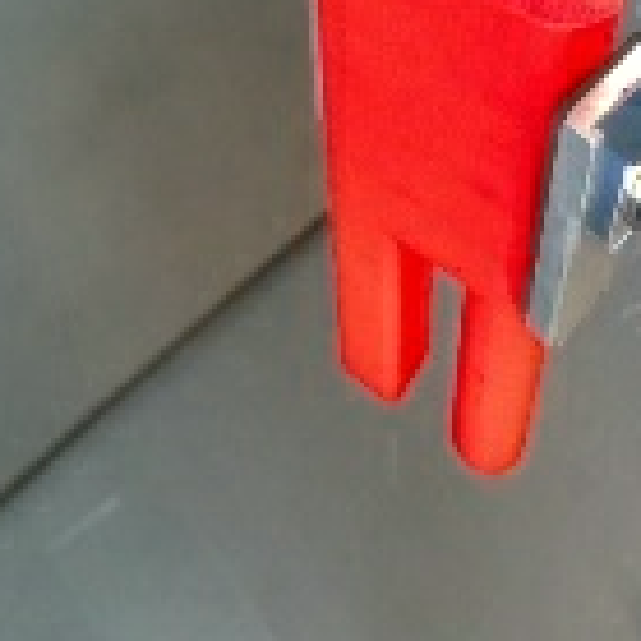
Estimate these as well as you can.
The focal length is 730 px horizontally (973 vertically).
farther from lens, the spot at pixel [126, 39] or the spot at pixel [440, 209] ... the spot at pixel [126, 39]
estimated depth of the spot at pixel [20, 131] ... 291 millimeters
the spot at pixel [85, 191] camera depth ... 303 millimeters
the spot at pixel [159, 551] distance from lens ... 290 millimeters
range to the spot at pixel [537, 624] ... 266 millimeters
